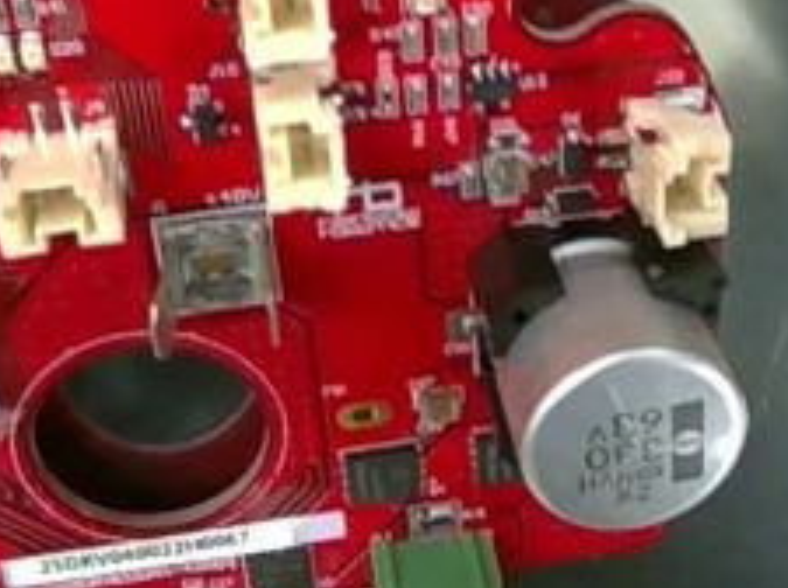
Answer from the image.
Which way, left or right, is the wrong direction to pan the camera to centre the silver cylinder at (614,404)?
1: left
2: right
1
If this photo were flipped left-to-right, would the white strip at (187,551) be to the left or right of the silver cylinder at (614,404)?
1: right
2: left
1
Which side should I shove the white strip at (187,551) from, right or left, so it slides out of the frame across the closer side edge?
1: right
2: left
1
